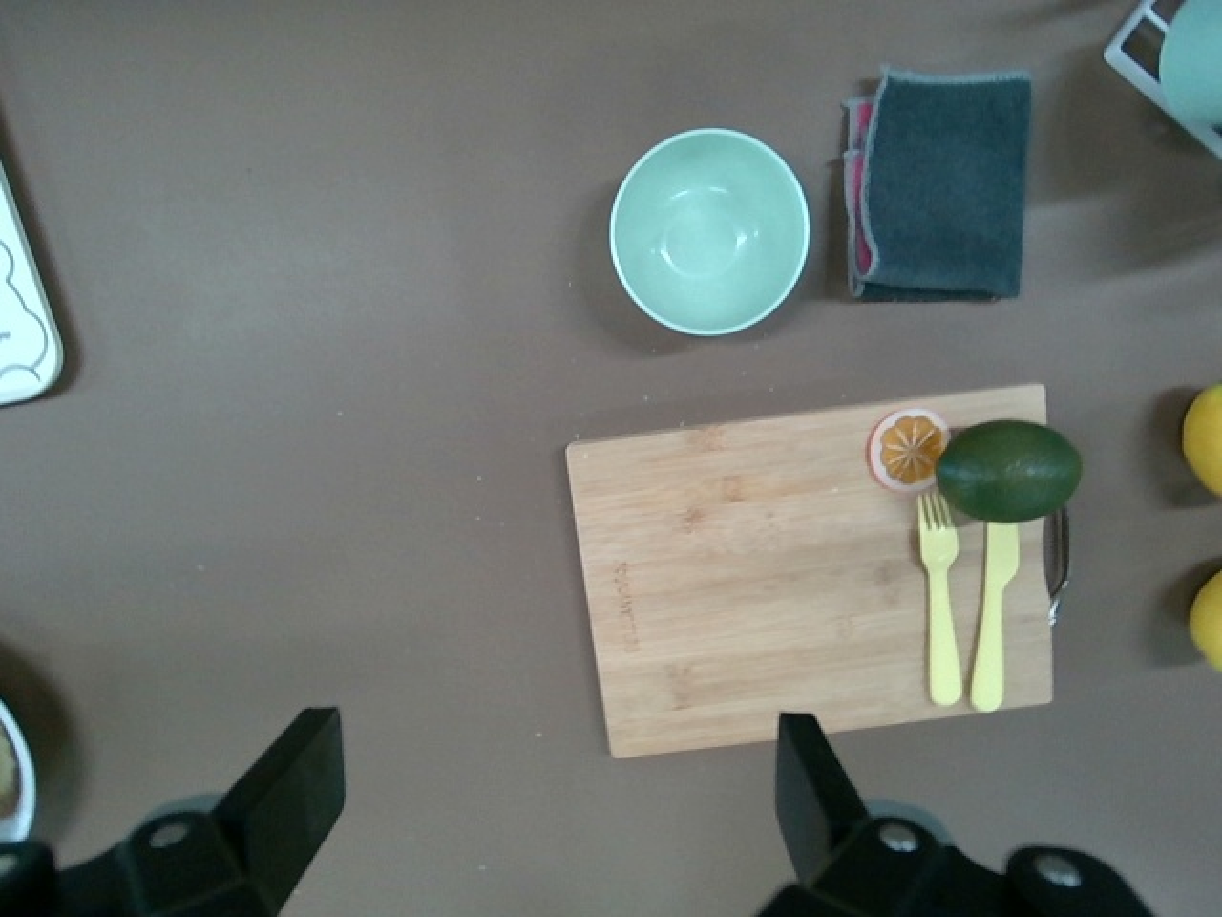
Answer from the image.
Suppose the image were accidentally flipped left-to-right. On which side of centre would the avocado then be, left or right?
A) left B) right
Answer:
A
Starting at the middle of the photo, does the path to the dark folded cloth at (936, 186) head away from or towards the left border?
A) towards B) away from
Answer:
B
